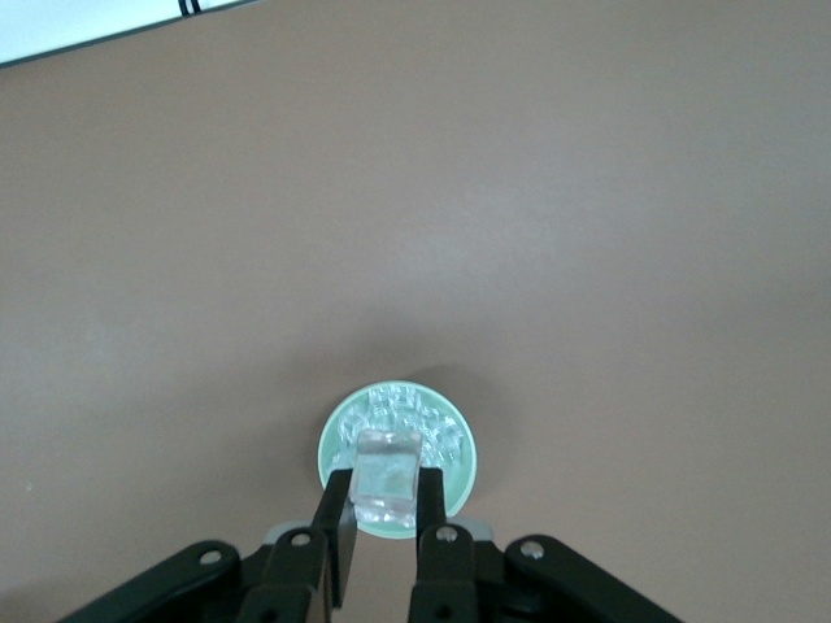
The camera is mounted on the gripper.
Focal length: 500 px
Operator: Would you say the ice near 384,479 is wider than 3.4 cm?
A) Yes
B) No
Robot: B
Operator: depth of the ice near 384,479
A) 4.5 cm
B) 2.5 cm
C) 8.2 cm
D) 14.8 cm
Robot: D
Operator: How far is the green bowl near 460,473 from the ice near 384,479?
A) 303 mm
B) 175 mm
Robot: A
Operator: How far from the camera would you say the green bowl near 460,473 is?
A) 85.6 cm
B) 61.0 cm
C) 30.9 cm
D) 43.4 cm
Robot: D
